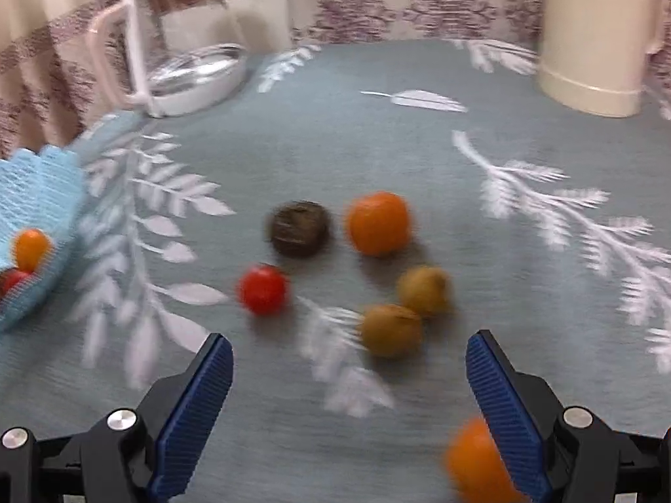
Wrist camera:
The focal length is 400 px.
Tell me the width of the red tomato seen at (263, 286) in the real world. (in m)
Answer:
0.027 metres
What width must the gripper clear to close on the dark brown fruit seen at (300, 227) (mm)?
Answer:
38 millimetres
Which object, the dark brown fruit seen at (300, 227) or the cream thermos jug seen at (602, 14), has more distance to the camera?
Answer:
the cream thermos jug
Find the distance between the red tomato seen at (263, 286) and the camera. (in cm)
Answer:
20.7 centimetres
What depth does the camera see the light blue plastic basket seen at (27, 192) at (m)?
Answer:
0.303 metres
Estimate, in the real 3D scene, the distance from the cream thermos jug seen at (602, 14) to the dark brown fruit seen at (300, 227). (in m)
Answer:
0.340 metres
